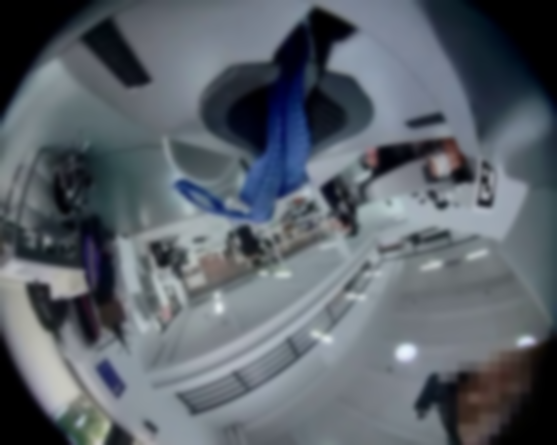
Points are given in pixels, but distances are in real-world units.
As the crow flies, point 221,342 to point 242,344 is 0.39 m.
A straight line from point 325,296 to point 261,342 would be 1.68 m long.
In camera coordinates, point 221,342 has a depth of 1.75 m.
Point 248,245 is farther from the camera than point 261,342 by 1.01 m.
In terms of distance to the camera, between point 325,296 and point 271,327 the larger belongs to point 325,296.
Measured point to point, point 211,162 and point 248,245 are 2.55 m apart.
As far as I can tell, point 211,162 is 0.45 m from the camera.
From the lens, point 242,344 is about 1.75 m away.
